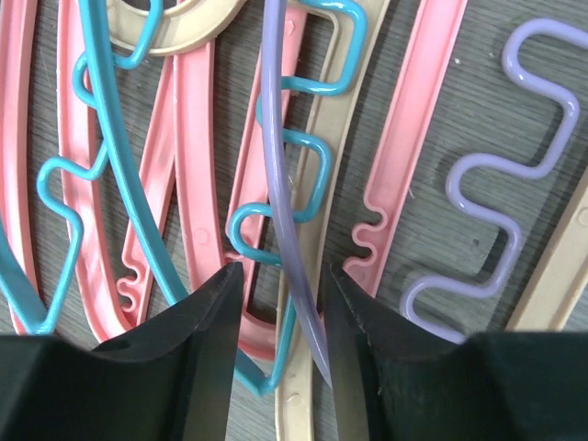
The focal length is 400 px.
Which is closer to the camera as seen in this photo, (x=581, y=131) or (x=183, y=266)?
(x=581, y=131)

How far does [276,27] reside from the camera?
0.433ft

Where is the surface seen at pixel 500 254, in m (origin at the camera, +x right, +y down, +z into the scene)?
(0.079, 0.013, 0.153)

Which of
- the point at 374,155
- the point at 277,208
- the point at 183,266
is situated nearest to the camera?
the point at 277,208

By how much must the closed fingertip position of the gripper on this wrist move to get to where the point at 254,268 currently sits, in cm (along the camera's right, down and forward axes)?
(-1.2, 0.1, 2.3)

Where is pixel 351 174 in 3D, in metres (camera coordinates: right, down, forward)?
(0.023, -0.019, 0.164)

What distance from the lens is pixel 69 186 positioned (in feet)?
0.620

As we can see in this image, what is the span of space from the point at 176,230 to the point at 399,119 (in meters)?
0.109

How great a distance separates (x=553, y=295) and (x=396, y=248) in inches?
2.31

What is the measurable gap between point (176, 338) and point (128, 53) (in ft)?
0.484

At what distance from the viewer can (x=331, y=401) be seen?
174 millimetres

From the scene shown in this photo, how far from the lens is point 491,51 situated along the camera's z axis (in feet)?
0.480

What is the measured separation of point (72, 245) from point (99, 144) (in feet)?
0.165

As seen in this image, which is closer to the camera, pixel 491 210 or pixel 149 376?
pixel 149 376

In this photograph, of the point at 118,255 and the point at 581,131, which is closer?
the point at 581,131

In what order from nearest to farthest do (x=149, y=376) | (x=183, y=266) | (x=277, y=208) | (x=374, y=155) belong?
(x=149, y=376) → (x=277, y=208) → (x=374, y=155) → (x=183, y=266)

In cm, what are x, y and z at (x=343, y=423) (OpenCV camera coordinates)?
(1.2, 5.2, 10.0)

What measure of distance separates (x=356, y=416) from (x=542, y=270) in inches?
4.21

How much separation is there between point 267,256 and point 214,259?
24mm

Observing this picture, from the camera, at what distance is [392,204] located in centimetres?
15.7

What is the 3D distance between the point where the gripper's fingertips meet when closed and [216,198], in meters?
0.046

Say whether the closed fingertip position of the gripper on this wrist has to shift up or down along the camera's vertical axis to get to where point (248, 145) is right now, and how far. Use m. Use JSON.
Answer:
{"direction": "up", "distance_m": 0.051}

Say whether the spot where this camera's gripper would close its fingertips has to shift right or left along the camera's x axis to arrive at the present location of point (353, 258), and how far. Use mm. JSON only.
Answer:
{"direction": "right", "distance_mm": 29}

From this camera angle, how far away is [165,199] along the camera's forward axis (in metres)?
0.179

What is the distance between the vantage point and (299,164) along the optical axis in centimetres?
16.1

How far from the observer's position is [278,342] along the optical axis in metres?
0.164

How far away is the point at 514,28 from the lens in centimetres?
14.3
